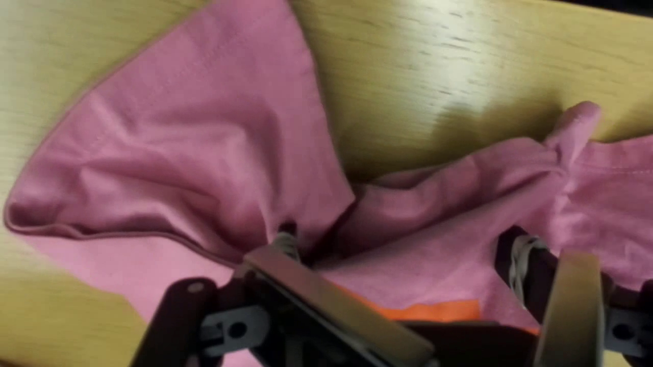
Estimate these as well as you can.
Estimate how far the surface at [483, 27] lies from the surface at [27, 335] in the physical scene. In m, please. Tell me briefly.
~0.284 meters

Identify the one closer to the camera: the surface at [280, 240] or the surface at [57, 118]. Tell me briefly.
The surface at [280, 240] is closest.

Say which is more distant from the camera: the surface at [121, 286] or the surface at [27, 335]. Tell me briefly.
The surface at [27, 335], it's more distant.

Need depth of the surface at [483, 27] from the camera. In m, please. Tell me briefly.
I'd estimate 0.157 meters.

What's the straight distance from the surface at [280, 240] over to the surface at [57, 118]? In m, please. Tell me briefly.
That's roughly 0.117 meters.

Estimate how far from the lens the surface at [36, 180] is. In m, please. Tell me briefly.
Estimated at 0.162 meters.

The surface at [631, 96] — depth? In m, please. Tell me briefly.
Its depth is about 0.169 meters.

